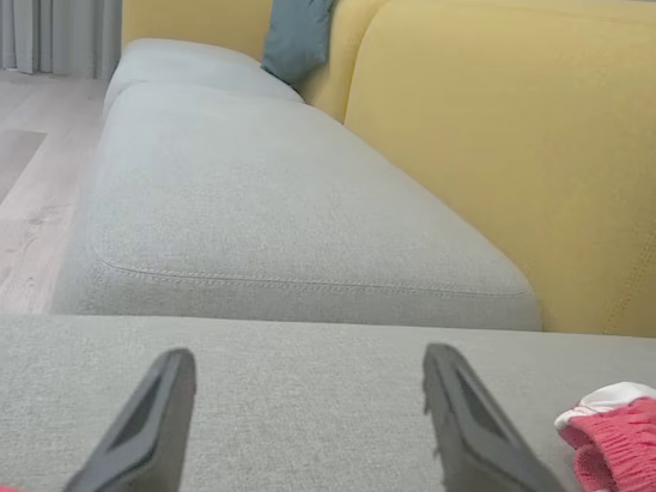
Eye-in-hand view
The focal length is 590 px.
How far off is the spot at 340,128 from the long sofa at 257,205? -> About 28.5 inches
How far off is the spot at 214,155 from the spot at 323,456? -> About 25.3 inches
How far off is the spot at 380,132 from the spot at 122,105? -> About 22.1 inches
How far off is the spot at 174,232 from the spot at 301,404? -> About 13.0 inches
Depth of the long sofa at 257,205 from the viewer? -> About 27.6 inches
